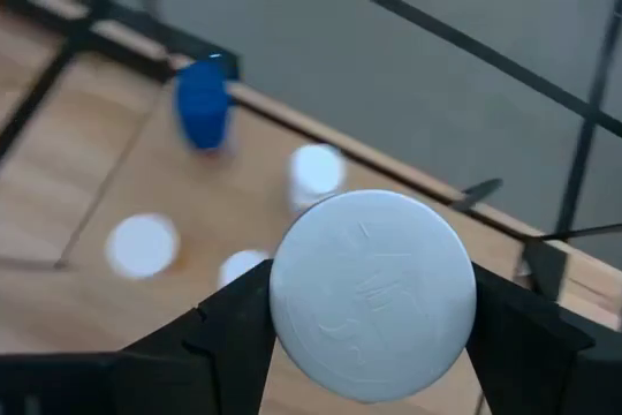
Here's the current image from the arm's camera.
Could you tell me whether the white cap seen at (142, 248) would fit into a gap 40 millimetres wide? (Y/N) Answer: N
